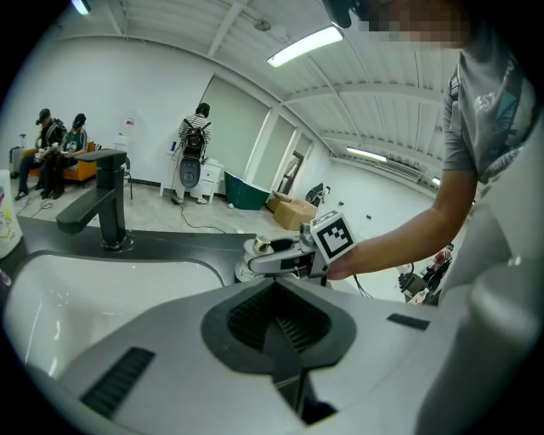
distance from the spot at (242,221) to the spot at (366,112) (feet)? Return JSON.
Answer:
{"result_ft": 10.3}
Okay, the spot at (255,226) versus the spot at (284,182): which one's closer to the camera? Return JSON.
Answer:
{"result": "spot at (255,226)"}
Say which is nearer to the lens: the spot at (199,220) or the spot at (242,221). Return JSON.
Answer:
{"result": "spot at (199,220)"}
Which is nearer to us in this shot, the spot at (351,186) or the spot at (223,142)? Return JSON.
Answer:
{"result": "spot at (223,142)"}
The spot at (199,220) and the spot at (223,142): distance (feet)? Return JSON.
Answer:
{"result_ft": 6.0}
